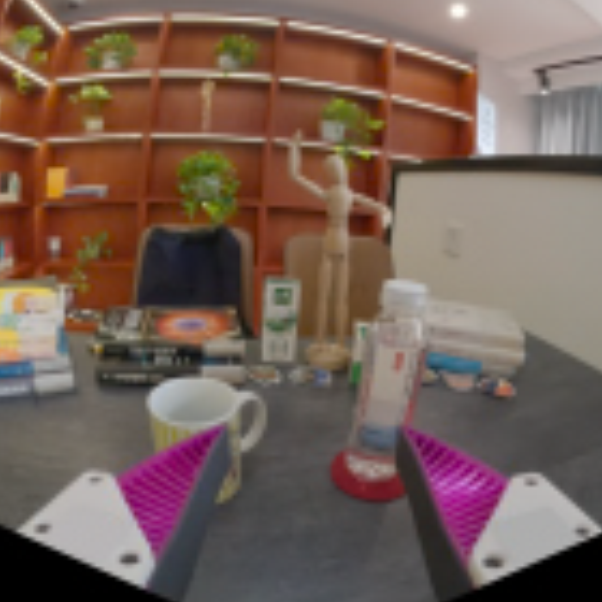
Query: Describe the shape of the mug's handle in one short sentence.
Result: The handle is a curved loop.
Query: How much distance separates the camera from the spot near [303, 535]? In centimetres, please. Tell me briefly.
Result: Somewhere near 26.8 centimetres.
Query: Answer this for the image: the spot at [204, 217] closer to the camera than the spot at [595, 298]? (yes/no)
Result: No.
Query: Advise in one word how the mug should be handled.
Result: Gently
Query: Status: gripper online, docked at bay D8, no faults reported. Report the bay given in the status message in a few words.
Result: Bay D8
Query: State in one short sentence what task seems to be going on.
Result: A gripper seems to be reaching for something on a cluttered table.
